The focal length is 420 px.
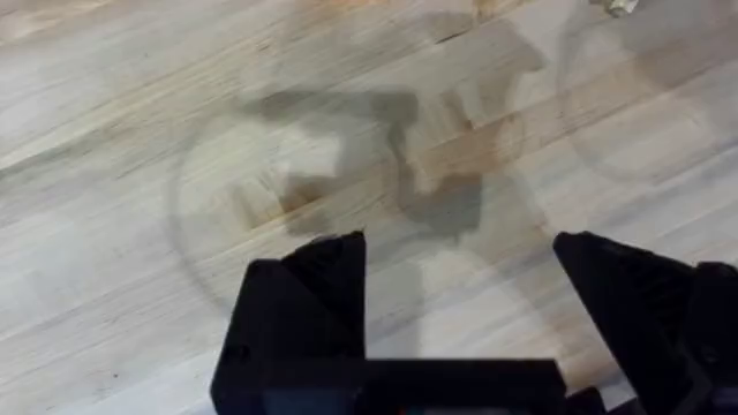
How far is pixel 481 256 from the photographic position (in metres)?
0.436

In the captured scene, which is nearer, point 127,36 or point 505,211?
point 127,36

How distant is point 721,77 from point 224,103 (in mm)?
513

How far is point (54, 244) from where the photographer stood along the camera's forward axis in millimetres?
381

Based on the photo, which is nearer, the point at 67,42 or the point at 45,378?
the point at 67,42

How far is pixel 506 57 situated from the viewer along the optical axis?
413mm

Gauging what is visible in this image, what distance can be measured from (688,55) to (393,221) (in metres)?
0.355

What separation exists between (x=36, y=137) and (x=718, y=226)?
69.6 centimetres

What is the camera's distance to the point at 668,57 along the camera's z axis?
1.427ft

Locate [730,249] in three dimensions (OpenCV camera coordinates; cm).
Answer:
(41.2, 4.3, 47.4)

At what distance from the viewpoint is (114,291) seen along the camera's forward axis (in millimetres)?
393

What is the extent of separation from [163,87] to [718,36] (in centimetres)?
55.9

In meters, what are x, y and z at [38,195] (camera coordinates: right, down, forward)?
(-0.292, -0.015, 0.374)

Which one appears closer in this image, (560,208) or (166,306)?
(166,306)

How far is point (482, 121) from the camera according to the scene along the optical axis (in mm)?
419

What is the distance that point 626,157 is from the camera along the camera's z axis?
443 mm

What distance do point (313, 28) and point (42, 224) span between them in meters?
0.303

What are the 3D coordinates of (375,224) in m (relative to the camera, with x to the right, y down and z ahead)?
(0.010, 0.012, 0.418)

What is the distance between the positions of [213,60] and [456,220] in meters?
0.276

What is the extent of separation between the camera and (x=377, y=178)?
1.352 ft

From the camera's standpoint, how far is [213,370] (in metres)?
0.415
